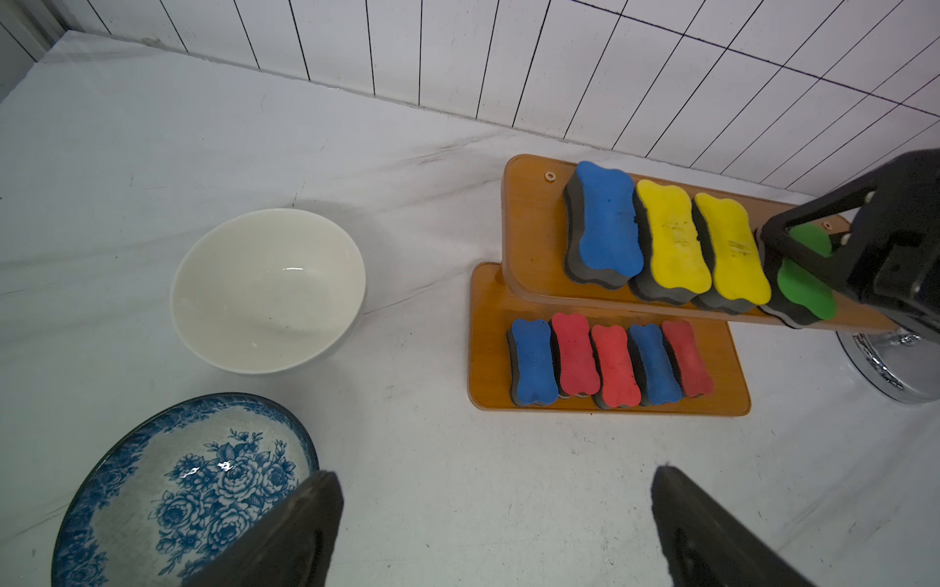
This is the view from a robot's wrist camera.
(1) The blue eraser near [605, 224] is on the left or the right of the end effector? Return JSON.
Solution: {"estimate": "right"}
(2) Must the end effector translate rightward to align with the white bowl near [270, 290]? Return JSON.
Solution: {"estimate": false}
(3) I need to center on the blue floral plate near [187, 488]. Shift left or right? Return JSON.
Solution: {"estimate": "left"}
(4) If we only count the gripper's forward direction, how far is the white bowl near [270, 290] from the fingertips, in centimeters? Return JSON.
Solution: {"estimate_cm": 18.9}
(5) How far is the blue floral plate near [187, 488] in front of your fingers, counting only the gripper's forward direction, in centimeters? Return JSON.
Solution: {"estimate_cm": 7.4}
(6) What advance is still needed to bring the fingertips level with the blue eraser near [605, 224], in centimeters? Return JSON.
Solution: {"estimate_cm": 11.4}
